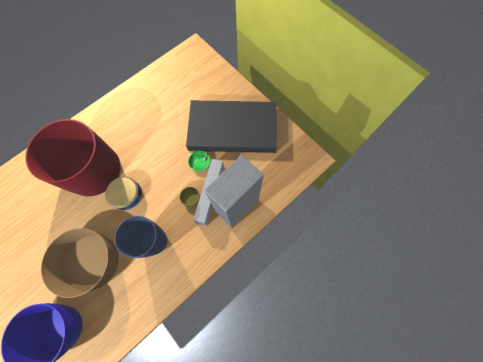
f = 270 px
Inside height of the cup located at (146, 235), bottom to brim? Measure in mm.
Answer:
Roughly 121 mm
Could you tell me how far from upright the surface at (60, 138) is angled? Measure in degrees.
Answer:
Roughly 1 deg
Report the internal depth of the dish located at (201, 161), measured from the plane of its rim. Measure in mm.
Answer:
Roughly 11 mm
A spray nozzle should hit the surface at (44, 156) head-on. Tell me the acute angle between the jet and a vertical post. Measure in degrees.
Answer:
Roughly 89 deg
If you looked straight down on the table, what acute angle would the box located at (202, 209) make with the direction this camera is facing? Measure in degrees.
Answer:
Roughly 17 deg
